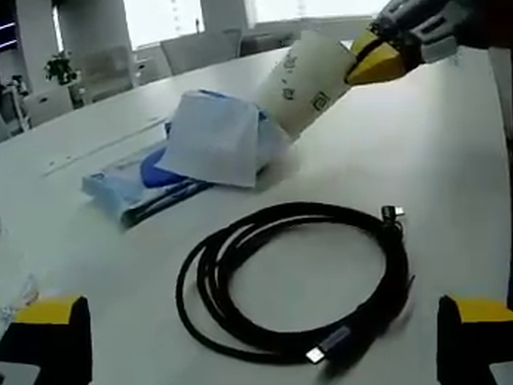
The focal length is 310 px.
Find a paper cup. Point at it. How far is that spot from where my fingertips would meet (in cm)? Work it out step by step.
Where the fingertips would meet: pixel (267, 273), depth ~ 12.4 cm
Paper cup: pixel (304, 83), depth ~ 24.6 cm
Ahead = object depth - fingertip depth = 24.6 - 12.4 = 12.2 cm
Right of the fingertips ~ 2.8 cm
Down from the fingertips ~ -10.6 cm
Distance = sqrt(ahead**2 + right**2 + down**2) = sqrt(12.2**2 + 2.8**2 + (-10.6)**2) = 16.4 cm
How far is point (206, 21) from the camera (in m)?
3.280
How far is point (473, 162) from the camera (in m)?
0.287
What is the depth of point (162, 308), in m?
0.172
